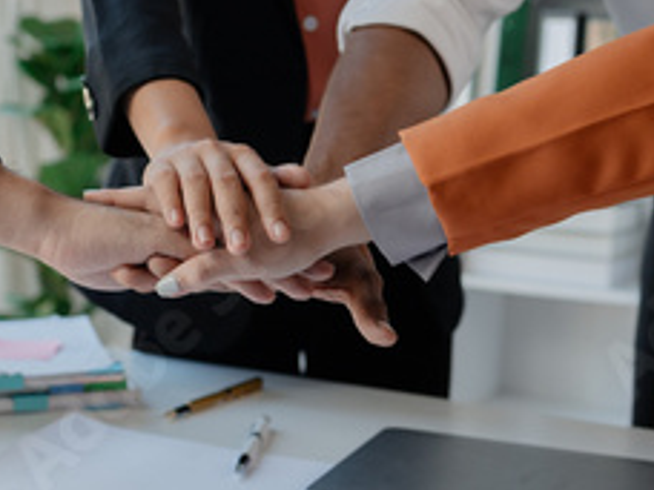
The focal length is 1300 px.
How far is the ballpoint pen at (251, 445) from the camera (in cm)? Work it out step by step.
Edges: (268, 416), (240, 474)
Actual size across the view ≈ 6.1 cm
Apparent size = sqrt((268 - 240)^2 + (474 - 416)^2) = 64 px
Distance = focal length * actual size / apparent size = 1300 * 6.1 / 64 = 123.9 cm
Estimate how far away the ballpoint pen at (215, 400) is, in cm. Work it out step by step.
Edges: (167, 414), (263, 382)
Actual size across the view ≈ 11.1 cm
Apparent size = sqrt((263 - 167)^2 + (414 - 382)^2) = 101 px
Distance = focal length * actual size / apparent size = 1300 * 11.1 / 101 = 142.9 cm
